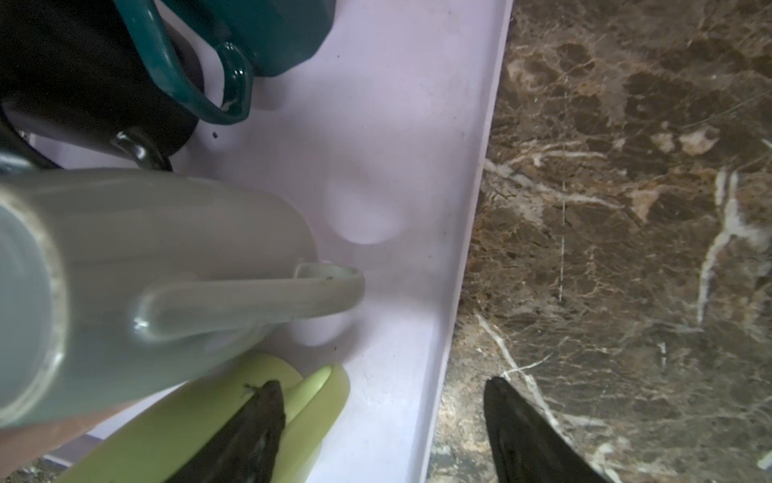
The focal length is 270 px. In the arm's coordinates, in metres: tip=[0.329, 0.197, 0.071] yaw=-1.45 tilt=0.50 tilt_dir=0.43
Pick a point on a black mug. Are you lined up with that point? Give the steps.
Black mug: pixel (81, 94)
Where the gripper would land: (399, 337)
Offset right in the picture ≈ -0.132 m
Offset up in the picture ≈ 0.108 m
Picture right, in the arm's axes = (cos(yaw), sin(yaw)) = (cos(-1.45), sin(-1.45)) = (0.121, -0.993)
Picture up, in the arm's axes = (-sin(yaw), cos(yaw)) = (0.993, 0.121)
Move = offset right × picture right + offset up × picture up = -0.132 × (0.121, -0.993) + 0.108 × (0.993, 0.121) = (0.091, 0.144) m
New position = tip + move = (0.329, 0.197) + (0.091, 0.144) = (0.420, 0.341) m
Distance to move = √(0.091² + 0.144²) = 0.170 m
Lined up (within 0.02 m)? 0.170 ≥ 0.02, so no
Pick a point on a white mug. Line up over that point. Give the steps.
White mug: pixel (154, 267)
Where the gripper would land: (399, 337)
Offset right in the picture ≈ -0.054 m
Offset up in the picture ≈ 0.043 m
Picture right, in the arm's axes = (cos(yaw), sin(yaw)) = (cos(-1.45), sin(-1.45)) = (0.121, -0.993)
Picture up, in the arm's axes = (-sin(yaw), cos(yaw)) = (0.993, 0.121)
Move = offset right × picture right + offset up × picture up = -0.054 × (0.121, -0.993) + 0.043 × (0.993, 0.121) = (0.036, 0.059) m
New position = tip + move = (0.329, 0.197) + (0.036, 0.059) = (0.365, 0.256) m
Distance to move = √(0.036² + 0.059²) = 0.069 m
Already lined up (within 0.02 m)? 0.069 ≥ 0.02, so no
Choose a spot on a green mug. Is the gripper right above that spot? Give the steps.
Green mug: pixel (263, 36)
Where the gripper would land: (399, 337)
Offset right in the picture ≈ -0.063 m
Offset up in the picture ≈ 0.143 m
Picture right, in the arm's axes = (cos(yaw), sin(yaw)) = (cos(-1.45), sin(-1.45)) = (0.121, -0.993)
Picture up, in the arm's axes = (-sin(yaw), cos(yaw)) = (0.993, 0.121)
Move = offset right × picture right + offset up × picture up = -0.063 × (0.121, -0.993) + 0.143 × (0.993, 0.121) = (0.134, 0.080) m
New position = tip + move = (0.329, 0.197) + (0.134, 0.080) = (0.463, 0.277) m
Distance to move = √(0.134² + 0.080²) = 0.156 m
Lined up (within 0.02 m)? 0.156 ≥ 0.02, so no
